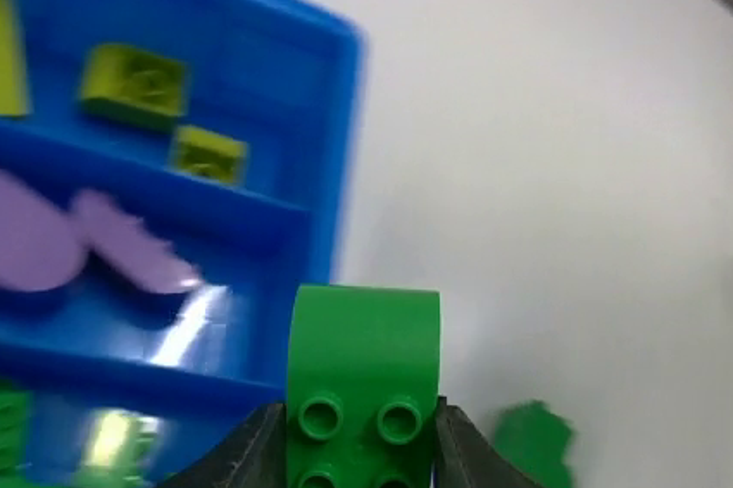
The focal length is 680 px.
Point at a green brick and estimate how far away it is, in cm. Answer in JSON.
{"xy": [363, 344], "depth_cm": 14.1}
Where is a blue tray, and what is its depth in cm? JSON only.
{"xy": [271, 59], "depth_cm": 33.0}
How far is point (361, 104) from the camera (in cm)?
40.7
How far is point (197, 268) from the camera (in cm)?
33.3
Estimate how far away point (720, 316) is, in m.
0.495
